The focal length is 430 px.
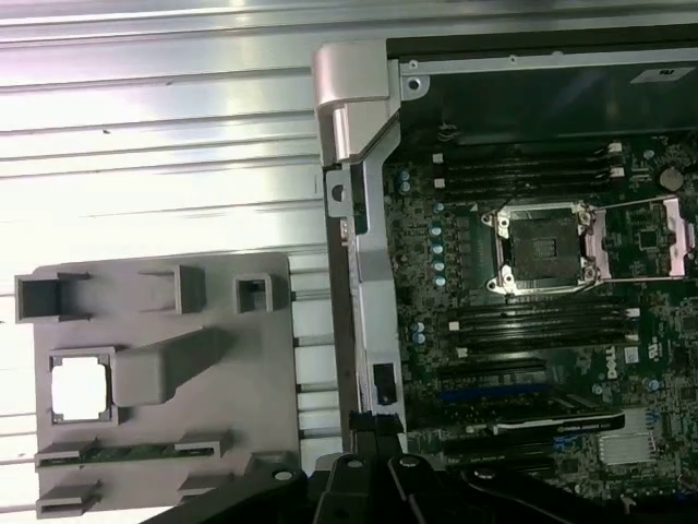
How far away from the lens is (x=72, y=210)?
371mm

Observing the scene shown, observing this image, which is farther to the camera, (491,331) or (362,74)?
(491,331)

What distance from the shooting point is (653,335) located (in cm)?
36.3

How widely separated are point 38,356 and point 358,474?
36.7cm

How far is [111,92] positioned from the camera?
1.236 feet

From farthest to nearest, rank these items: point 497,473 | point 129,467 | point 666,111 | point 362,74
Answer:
point 129,467 → point 666,111 → point 362,74 → point 497,473

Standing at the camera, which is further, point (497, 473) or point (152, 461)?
point (152, 461)

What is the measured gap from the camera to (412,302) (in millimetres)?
359

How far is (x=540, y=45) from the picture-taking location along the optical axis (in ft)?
0.70

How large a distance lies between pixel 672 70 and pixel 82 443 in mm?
490

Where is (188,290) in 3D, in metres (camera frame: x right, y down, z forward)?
(-0.128, 0.019, 0.343)

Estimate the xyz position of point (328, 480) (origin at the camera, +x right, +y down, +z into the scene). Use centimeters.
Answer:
(-0.5, 5.6, 11.2)

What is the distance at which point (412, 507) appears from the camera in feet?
0.31

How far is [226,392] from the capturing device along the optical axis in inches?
14.32

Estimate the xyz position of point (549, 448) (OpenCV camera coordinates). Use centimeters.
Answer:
(16.5, 14.9, 35.3)

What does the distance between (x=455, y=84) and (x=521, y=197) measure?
164mm

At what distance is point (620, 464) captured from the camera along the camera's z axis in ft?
1.17

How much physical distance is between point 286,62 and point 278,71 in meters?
0.01

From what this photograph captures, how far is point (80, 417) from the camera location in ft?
1.14

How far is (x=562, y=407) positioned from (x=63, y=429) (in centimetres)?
39.5

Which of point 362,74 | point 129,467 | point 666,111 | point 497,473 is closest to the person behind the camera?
point 497,473

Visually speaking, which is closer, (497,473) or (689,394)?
(497,473)

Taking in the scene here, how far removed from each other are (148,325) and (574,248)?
0.36 metres
